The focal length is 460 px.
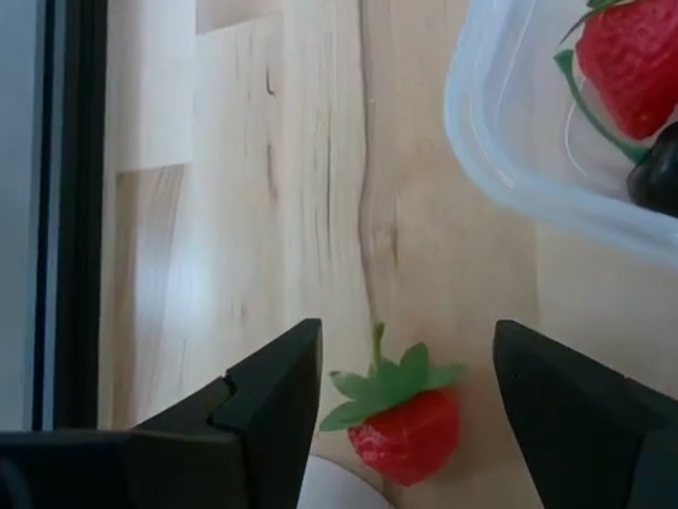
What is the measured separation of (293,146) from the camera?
0.19m

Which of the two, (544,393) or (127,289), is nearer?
(544,393)

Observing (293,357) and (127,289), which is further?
(127,289)

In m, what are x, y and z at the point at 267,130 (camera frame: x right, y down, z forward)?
(-0.030, -0.052, 0.195)

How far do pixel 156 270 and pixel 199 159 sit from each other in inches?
2.15

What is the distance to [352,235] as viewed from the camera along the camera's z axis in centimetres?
17.5

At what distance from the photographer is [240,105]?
20.2 cm

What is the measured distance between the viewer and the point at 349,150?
178 mm

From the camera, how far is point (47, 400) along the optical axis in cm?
21.3

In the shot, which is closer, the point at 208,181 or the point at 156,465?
the point at 156,465

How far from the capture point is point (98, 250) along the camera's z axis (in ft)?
0.75

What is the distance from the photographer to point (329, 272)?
17.7 cm

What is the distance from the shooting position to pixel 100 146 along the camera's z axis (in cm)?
23.1

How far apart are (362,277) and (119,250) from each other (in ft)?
0.41

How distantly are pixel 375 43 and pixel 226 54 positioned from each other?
0.232 feet

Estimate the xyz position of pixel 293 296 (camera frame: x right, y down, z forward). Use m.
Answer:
(-0.018, 0.016, 0.183)

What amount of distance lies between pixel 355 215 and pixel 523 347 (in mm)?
99
